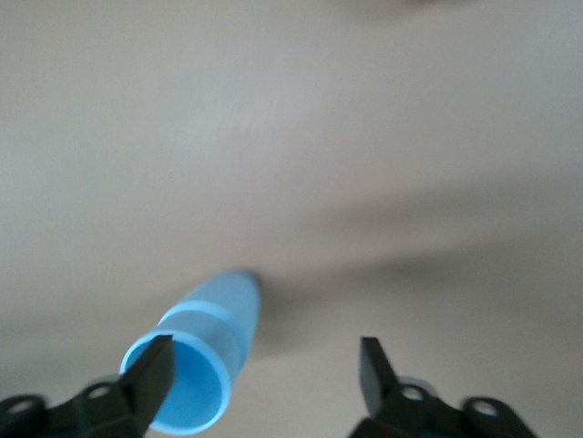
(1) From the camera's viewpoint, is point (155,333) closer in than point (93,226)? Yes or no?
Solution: Yes
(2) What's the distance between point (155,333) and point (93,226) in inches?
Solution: The 3D distance between point (155,333) and point (93,226) comes to 9.5 inches.
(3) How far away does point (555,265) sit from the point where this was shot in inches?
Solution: The z-distance from the camera to point (555,265) is 13.7 inches.
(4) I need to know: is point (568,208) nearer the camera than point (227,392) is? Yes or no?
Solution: No
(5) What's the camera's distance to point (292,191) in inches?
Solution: Relative to the camera, point (292,191) sits at a depth of 14.2 inches.
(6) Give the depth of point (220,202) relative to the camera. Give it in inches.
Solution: Along the camera's viewing axis, point (220,202) is 14.6 inches out.
